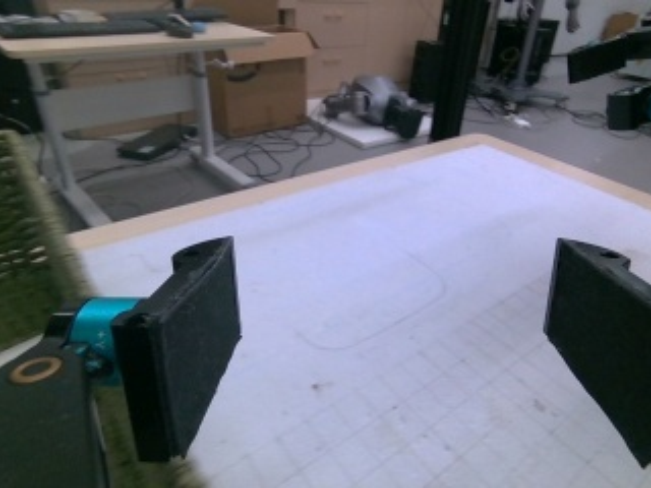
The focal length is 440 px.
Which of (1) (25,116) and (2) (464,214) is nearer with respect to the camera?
(2) (464,214)

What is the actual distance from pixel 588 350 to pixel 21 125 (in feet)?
8.71

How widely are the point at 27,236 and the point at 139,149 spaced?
197.2cm

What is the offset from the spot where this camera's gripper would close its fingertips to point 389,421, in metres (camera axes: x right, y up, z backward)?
(0.023, -0.103, -0.156)

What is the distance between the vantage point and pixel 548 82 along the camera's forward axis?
3727 mm

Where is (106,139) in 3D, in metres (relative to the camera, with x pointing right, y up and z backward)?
(-1.143, 0.551, -2.362)

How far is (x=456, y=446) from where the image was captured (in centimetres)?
25.5

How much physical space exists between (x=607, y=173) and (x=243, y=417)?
2.55 m

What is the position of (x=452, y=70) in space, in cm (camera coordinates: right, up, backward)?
(41.9, 57.2, -142.1)

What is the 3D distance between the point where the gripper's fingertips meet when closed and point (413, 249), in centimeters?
32.9

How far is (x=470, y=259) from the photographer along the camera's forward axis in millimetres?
423

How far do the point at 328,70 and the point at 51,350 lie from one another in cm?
300.7

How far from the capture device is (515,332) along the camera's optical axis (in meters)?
0.34

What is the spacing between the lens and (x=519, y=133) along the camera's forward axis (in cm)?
274.6

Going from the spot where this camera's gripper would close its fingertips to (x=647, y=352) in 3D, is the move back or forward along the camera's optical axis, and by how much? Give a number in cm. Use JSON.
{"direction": "back", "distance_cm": 4.5}

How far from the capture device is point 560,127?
2.91 m

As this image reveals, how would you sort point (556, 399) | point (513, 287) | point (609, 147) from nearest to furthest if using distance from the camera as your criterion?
1. point (556, 399)
2. point (513, 287)
3. point (609, 147)

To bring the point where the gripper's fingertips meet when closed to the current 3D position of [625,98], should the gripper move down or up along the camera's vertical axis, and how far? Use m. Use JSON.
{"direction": "up", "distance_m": 0.089}

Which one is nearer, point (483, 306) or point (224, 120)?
point (483, 306)

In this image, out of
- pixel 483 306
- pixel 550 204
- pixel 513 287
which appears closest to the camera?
pixel 483 306

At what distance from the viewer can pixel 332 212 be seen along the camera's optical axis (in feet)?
1.61

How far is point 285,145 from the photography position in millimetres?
2371

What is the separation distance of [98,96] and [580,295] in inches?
76.56

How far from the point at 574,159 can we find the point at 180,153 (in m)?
2.13

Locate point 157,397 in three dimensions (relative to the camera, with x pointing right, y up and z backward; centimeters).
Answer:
(-2.6, -2.4, -6.9)

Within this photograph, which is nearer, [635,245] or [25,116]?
[635,245]

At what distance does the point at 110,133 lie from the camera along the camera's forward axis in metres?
2.37
